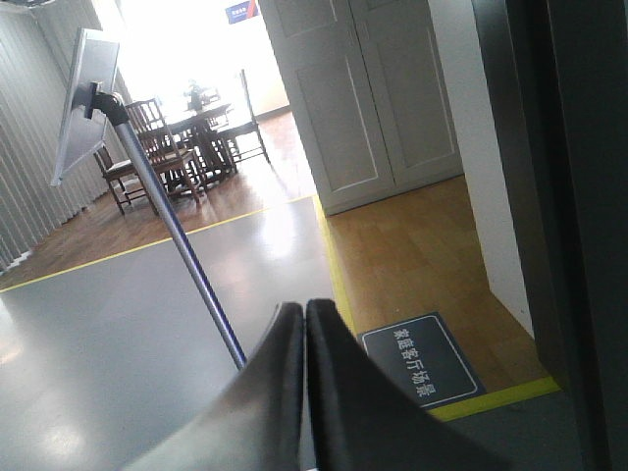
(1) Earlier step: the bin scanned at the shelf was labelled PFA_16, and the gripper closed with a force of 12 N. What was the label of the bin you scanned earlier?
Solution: The bin was labelled PFA_16.
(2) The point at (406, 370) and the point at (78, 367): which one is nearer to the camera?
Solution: The point at (406, 370) is in front.
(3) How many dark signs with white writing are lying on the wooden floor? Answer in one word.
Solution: One.
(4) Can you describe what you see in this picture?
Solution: A room with a shiny grey floor and a wood-look floor divided by yellow lines, with a stand on a pole at the left, pale panelled doors, and a table with chairs in the background.
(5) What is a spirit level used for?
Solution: It is used to check whether a surface is perfectly horizontal or vertical.
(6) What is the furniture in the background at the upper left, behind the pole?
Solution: It is a table with wooden chairs around it.
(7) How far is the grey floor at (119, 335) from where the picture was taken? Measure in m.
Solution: Somewhere near 2.39 metres.
